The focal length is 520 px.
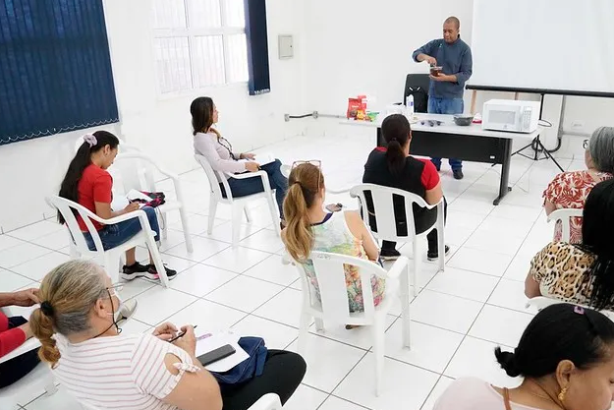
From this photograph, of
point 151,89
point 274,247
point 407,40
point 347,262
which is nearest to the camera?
point 347,262

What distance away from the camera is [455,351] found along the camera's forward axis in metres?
2.56

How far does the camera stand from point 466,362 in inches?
97.4

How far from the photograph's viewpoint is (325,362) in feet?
8.27

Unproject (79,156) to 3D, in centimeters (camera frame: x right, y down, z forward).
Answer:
(-130, -27, 296)

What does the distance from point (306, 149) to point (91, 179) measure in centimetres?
412

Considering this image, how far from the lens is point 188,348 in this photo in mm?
1652

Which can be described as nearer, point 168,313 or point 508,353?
point 508,353

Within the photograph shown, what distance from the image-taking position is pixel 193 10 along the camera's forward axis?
19.1 feet

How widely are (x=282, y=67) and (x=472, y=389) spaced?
256 inches

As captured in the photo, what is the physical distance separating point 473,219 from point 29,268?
3420 mm

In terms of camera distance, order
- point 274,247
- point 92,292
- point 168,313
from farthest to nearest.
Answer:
point 274,247 > point 168,313 > point 92,292

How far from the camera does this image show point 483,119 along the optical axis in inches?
177

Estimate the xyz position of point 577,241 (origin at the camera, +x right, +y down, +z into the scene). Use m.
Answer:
(1.37, 0.18, 2.59)

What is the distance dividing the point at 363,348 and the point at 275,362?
905 millimetres

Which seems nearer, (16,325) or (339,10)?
(16,325)

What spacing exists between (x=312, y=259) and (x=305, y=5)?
232 inches

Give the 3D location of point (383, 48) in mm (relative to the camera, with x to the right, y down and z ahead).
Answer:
(996, -2021, 6752)

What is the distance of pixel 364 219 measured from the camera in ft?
10.5

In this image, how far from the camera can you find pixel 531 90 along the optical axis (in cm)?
562

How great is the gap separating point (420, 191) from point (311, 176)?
1.04 metres

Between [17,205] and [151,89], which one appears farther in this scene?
[151,89]

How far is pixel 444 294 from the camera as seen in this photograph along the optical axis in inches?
122
